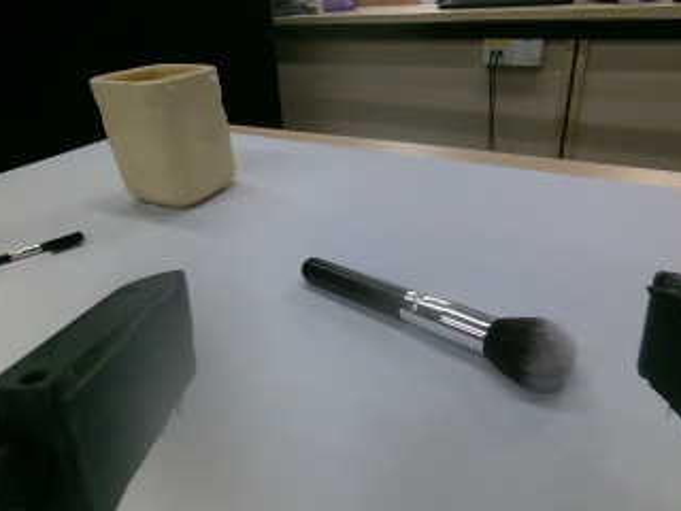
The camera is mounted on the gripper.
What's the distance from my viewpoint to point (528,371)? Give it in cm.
19.8 centimetres

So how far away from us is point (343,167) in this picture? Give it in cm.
48.0 centimetres

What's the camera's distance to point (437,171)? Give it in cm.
44.7 centimetres

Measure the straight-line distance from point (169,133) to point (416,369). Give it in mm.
282 millimetres

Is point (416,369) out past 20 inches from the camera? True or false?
false

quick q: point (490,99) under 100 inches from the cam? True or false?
true

